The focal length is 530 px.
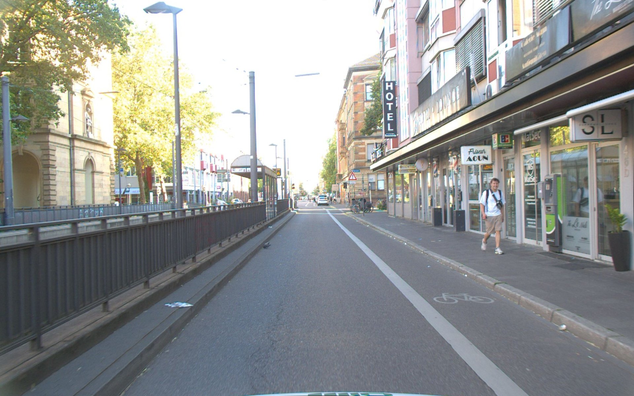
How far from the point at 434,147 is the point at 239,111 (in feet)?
27.7

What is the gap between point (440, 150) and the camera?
892 inches

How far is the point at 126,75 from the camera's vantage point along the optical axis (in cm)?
5328

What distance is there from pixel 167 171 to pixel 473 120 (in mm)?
50452

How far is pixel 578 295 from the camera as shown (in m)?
7.52

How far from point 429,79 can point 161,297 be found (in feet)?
62.2

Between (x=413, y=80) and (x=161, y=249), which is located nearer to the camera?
(x=161, y=249)

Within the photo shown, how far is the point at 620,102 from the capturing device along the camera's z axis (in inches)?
303

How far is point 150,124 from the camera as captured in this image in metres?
55.4

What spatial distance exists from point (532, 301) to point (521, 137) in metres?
7.37

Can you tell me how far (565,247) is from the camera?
11.9 m

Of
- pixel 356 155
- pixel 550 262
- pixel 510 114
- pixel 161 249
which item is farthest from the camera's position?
pixel 356 155

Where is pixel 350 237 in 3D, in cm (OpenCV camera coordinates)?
(108, 152, 2015)

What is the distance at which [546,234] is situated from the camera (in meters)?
12.7

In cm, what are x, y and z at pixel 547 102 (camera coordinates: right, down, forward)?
(483, -188, 1143)

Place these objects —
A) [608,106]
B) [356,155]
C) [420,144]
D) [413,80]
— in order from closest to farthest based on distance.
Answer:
[608,106]
[420,144]
[413,80]
[356,155]

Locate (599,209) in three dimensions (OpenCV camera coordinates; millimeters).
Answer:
(5368, 276, 10333)

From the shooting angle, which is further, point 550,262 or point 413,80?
point 413,80

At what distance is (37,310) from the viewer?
4.20m

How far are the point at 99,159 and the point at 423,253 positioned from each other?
3939 cm

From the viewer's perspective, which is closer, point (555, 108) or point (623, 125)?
point (623, 125)

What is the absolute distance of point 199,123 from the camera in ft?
197

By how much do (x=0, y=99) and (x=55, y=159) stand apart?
15955mm
